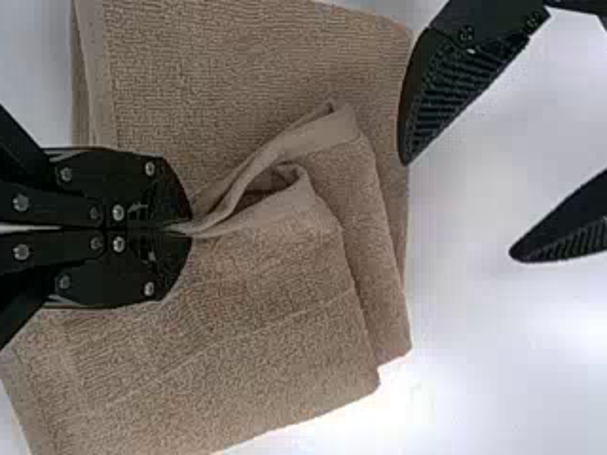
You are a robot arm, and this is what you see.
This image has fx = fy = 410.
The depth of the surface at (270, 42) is 22 centimetres.
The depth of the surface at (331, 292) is 25 centimetres.
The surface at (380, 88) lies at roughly 25 centimetres from the camera.
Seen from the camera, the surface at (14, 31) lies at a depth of 18 centimetres.
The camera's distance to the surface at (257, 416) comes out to 24 centimetres.
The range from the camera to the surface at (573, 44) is 31 centimetres.
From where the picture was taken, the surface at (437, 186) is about 29 centimetres away.
